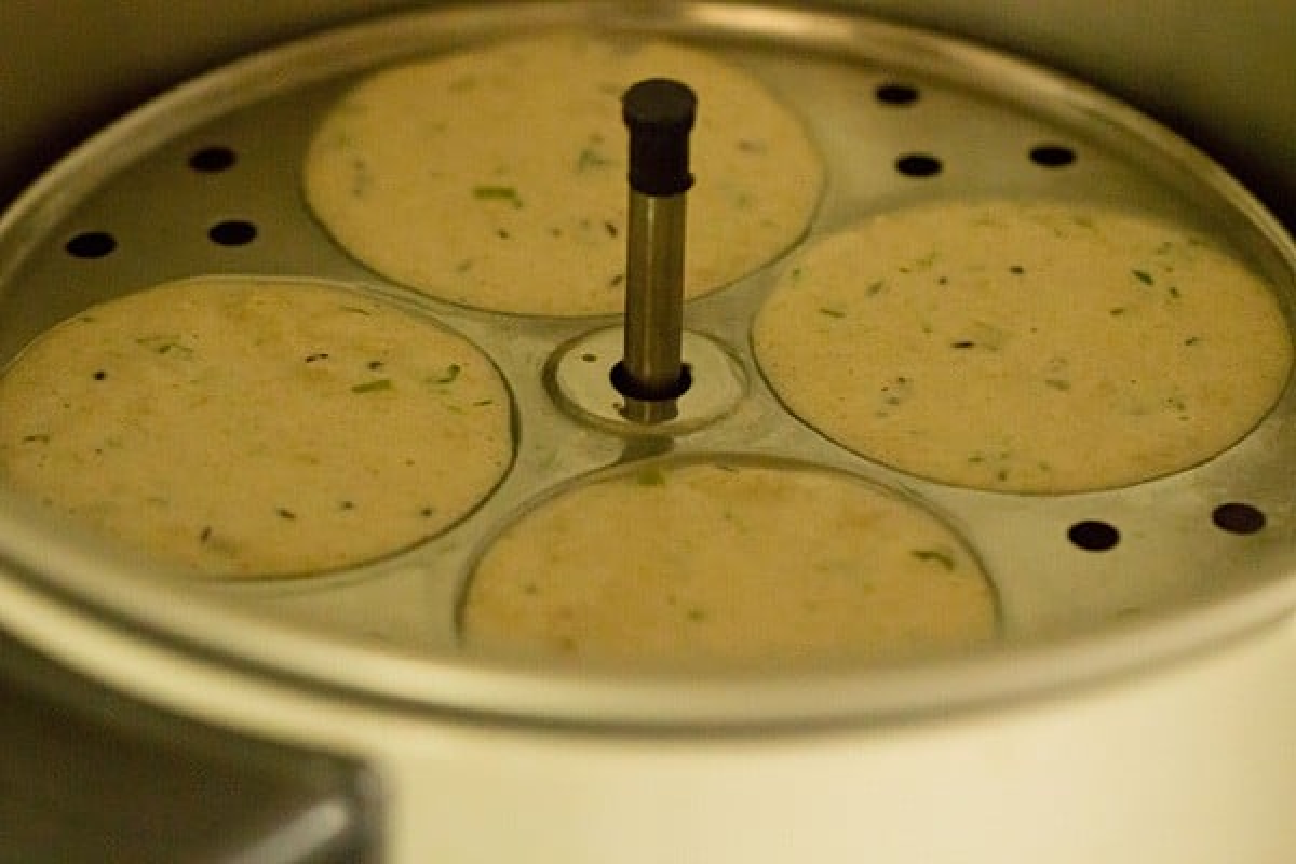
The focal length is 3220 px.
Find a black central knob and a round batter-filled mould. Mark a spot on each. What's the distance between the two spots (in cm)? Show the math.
Black central knob: at (659, 135), depth: about 47.5 cm
Round batter-filled mould: at (724, 573), depth: about 46.9 cm
Difference in the image plane: about 6.5 cm
Depth difference = 47.5 - 46.9 = 0.6 cm
Total distance = sqrt(difference in the image plane^2 + depth difference^2) = sqrt(6.5^2 + 0.6^2) = 6.5 cm
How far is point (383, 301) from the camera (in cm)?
52.5
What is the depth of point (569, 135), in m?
0.570
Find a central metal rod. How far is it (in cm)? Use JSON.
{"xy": [657, 247], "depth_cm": 49.1}
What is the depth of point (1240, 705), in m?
0.444
